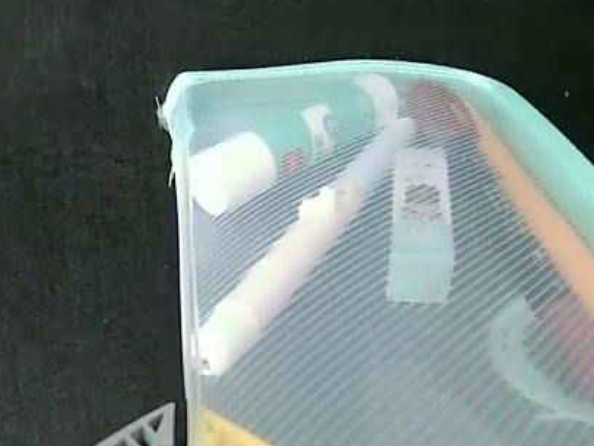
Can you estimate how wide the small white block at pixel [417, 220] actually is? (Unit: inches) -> Around 0.8 inches, I'd say.
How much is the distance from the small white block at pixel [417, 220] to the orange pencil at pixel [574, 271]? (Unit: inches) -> approx 2.1 inches
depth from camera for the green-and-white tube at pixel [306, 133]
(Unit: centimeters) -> Close to 24.3 centimeters.
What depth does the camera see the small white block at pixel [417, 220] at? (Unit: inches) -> That's 9.0 inches.
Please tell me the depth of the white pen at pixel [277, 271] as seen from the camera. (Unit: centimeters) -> It's roughly 22.1 centimeters from the lens.
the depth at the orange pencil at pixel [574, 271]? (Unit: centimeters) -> It's about 20.0 centimeters away.
